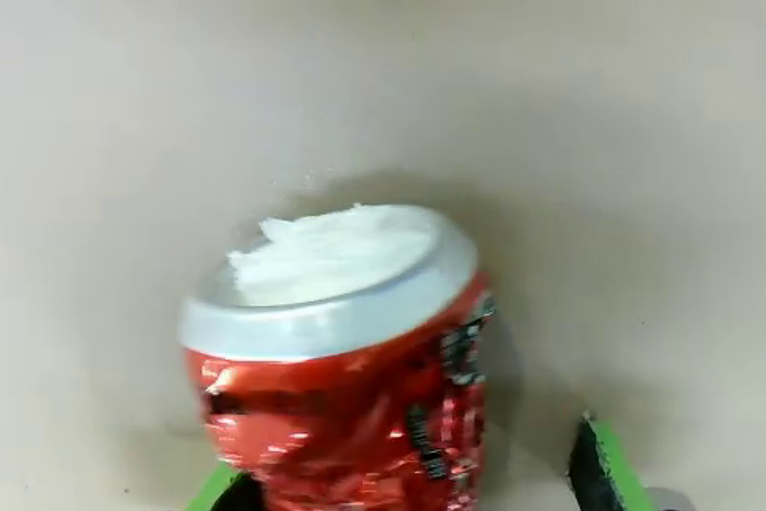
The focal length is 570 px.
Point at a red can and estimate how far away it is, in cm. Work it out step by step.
Location: (344, 398)
Opposite edges: (244, 470), (483, 398)
Apparent span = √((483 − 244)² + (470 − 398)²) = 250 px
Physical span ≈ 4.4 cm
Depth = focal length × physical span ÷ apparent span = 570 × 4.4 ÷ 250 = 10.0 cm
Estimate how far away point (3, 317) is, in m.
0.125
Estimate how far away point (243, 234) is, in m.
0.121
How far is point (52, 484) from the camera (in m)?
0.144
